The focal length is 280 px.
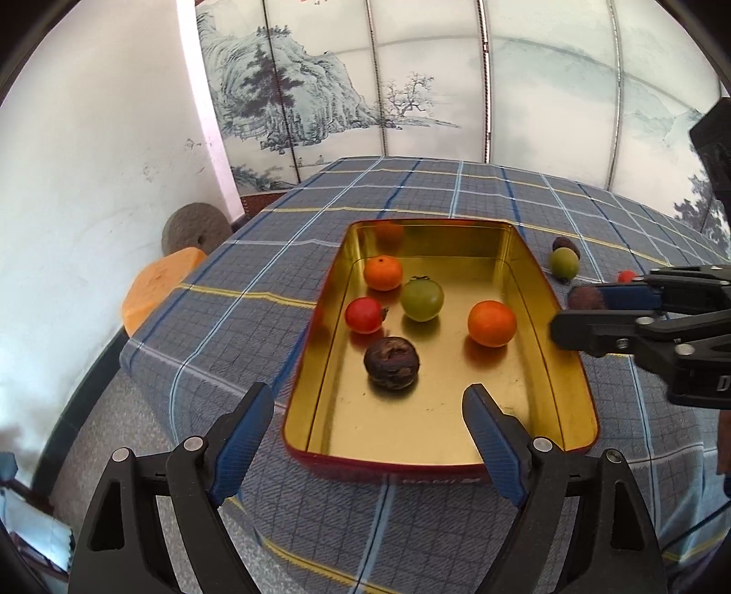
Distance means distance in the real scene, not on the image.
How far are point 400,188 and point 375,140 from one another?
82.0 cm

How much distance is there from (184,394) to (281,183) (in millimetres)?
1479

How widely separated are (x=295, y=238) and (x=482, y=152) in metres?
0.83

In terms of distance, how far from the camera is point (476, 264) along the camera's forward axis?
0.29m

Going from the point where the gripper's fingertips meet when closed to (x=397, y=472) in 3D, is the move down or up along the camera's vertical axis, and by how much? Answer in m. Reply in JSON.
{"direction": "down", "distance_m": 0.043}

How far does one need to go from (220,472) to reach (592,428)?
17.3 cm

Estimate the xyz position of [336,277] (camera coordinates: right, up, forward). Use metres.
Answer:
(-0.026, 0.028, 0.240)

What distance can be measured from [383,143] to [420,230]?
3.447 feet

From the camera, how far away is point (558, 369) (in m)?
0.17

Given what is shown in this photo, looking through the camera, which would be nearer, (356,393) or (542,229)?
(356,393)

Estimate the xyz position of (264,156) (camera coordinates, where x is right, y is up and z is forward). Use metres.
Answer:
(-0.566, 0.847, 1.315)

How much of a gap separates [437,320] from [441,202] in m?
0.26

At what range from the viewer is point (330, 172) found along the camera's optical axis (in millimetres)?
607

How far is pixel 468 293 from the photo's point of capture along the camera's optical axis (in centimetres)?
26.2

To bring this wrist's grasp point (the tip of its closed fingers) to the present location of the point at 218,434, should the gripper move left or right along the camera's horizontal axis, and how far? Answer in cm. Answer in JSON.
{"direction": "left", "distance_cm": 4.6}

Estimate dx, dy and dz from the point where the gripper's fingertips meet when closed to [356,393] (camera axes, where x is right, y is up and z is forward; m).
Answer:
(-0.007, -0.026, 0.069)

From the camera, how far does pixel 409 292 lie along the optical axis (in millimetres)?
228

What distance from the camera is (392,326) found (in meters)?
0.24

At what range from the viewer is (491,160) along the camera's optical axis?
0.83 m

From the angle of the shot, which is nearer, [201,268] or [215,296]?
[215,296]

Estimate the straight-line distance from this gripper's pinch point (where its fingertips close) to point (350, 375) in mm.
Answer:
83

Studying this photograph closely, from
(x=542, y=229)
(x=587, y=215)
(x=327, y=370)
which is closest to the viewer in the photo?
(x=327, y=370)

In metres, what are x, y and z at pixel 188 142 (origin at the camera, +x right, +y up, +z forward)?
(-1.029, 0.967, 1.165)

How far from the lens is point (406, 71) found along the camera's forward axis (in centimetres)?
78.7

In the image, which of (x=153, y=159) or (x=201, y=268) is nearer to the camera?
(x=201, y=268)

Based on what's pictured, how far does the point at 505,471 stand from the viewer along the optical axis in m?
0.07

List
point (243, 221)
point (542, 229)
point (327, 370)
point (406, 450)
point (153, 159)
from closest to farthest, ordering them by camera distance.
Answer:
1. point (406, 450)
2. point (327, 370)
3. point (542, 229)
4. point (153, 159)
5. point (243, 221)
